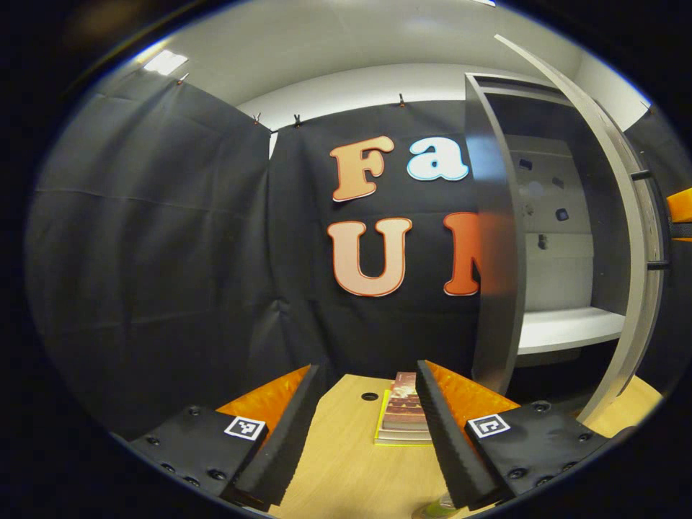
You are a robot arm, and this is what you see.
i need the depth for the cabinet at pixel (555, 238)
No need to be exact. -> Around 43 cm
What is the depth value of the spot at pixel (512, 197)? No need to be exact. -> Around 27 cm
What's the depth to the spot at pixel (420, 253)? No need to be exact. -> Around 78 cm
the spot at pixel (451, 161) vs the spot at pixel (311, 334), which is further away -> The spot at pixel (311, 334)
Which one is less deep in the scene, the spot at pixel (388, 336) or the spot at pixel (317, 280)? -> The spot at pixel (388, 336)
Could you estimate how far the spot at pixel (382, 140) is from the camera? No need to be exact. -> Around 85 cm
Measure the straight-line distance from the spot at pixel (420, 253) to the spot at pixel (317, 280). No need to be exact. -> Around 43 cm
